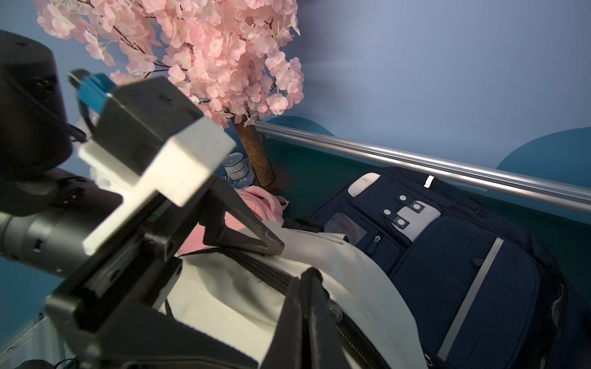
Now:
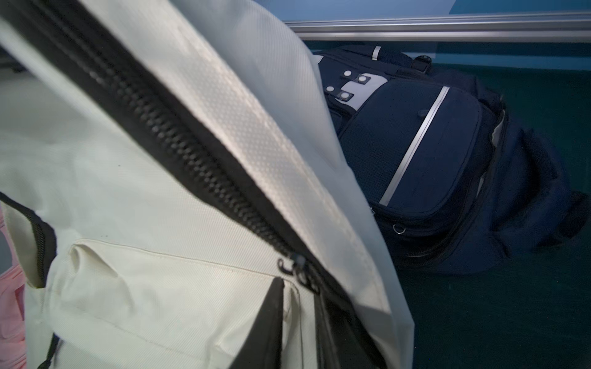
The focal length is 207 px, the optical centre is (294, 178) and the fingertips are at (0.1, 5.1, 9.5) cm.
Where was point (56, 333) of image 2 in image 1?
out of view
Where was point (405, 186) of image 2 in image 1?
[461, 345]
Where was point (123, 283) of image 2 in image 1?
out of view
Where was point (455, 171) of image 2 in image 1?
[514, 343]
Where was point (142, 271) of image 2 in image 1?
out of view
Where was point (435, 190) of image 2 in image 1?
[494, 359]
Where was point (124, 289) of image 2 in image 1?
out of view
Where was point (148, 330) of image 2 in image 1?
out of view
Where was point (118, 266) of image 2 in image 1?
out of view
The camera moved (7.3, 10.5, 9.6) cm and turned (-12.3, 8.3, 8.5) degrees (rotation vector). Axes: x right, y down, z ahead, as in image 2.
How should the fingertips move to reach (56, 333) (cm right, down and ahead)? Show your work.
Match in image 1: out of view, so can't triangulate
Depth ≈ 18.0 cm
Right of the camera ≈ -20.7 cm
Down from the camera ≈ 12.6 cm
From the fingertips = (right, down, depth) - fingertips = (-20.7, 12.6, 18.0) - (0.1, 5.1, 9.5) = (-20.8, 7.5, 8.5) cm
Between the fingers? no
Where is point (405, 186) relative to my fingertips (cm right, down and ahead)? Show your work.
Match in image 1: (461, 345)
Lens distortion: small, but non-square pixels can throw off triangulation
Depth ≈ 26.6 cm
Right of the camera = (x - centre x) * depth / focal length = (405 - 294) * 26.6 / 207 = 14.3 cm
Down from the camera = (y - centre y) * depth / focal length = (186 - 178) * 26.6 / 207 = 1.0 cm
From the fingertips = (right, down, depth) - fingertips = (14.3, 1.0, 26.6) - (0.1, 5.1, 9.5) = (14.2, -4.1, 17.1) cm
Between the fingers? no
